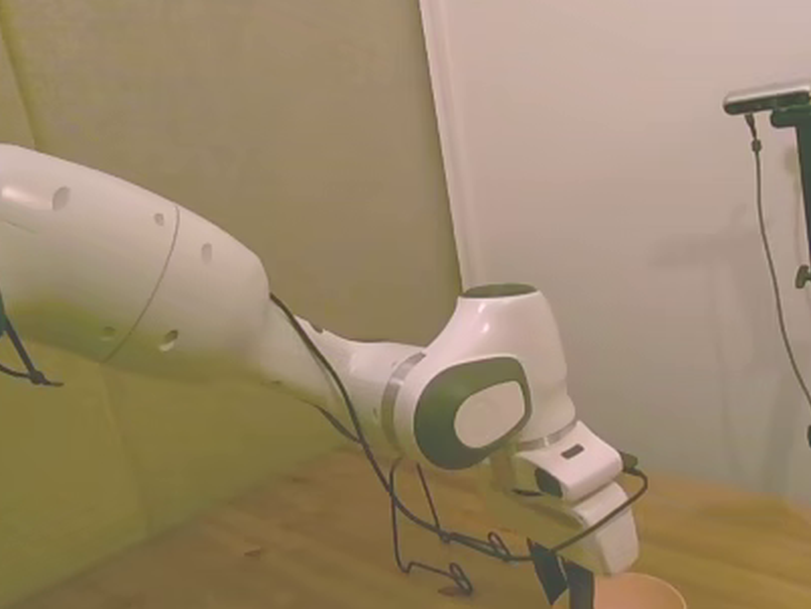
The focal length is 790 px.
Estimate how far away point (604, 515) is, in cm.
66.1
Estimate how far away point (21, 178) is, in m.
0.416
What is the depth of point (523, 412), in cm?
64.4
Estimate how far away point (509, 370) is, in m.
0.633
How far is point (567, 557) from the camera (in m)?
0.731
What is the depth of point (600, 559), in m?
0.672
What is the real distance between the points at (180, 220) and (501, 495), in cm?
42.5
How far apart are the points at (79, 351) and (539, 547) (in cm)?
45.9
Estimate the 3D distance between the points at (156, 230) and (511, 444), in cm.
34.4
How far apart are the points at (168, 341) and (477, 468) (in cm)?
39.9
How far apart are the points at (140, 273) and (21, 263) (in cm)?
5.7
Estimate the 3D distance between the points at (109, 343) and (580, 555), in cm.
42.4
